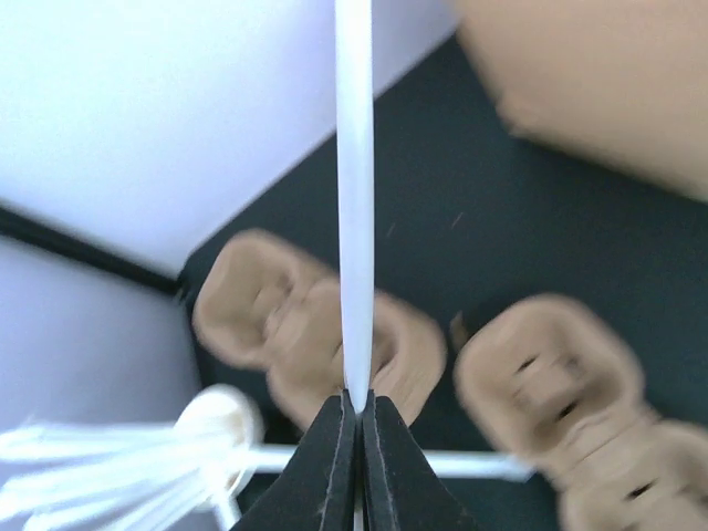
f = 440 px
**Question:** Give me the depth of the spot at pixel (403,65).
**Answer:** around 54.5 centimeters

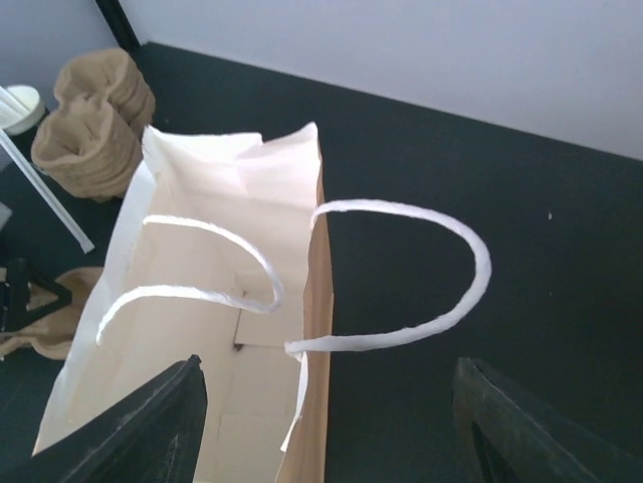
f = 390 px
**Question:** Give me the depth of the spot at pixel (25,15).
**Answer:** around 65.0 centimeters

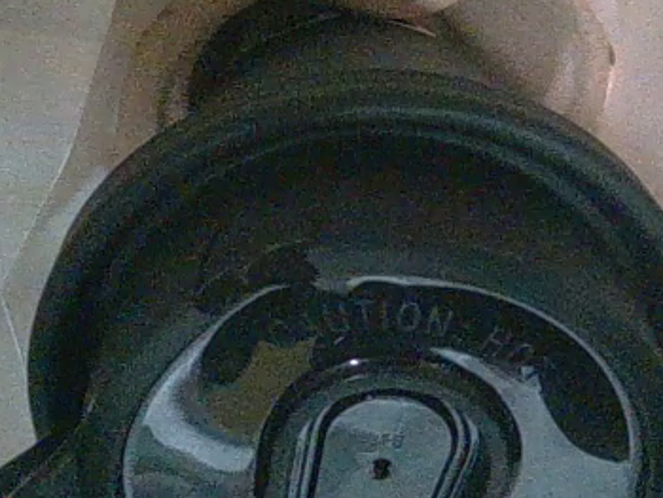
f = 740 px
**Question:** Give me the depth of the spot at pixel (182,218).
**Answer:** around 8.6 centimeters

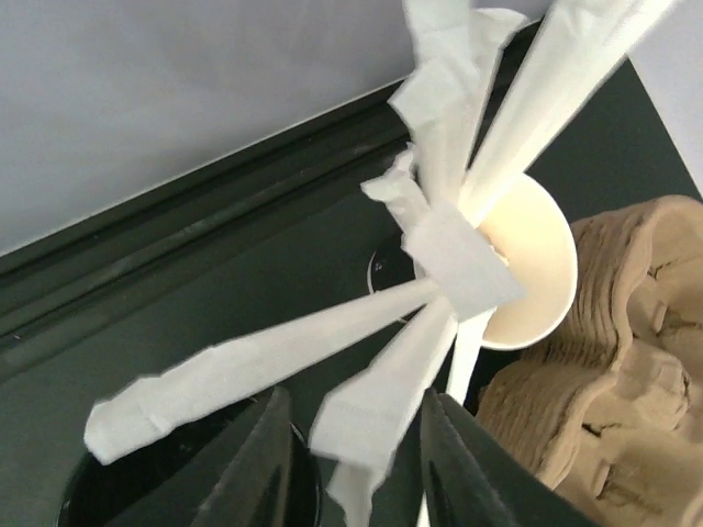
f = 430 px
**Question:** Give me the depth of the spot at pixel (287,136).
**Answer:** around 31.9 centimeters

